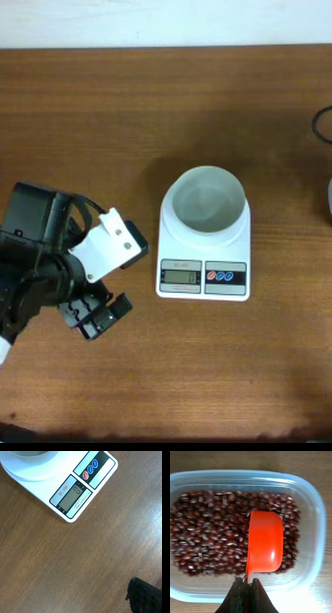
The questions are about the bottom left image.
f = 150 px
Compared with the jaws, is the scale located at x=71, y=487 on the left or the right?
right
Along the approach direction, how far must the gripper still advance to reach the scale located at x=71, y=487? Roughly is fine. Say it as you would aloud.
two hundred seventeen millimetres
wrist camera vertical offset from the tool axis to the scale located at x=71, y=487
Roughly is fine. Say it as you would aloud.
up: twenty-seven millimetres
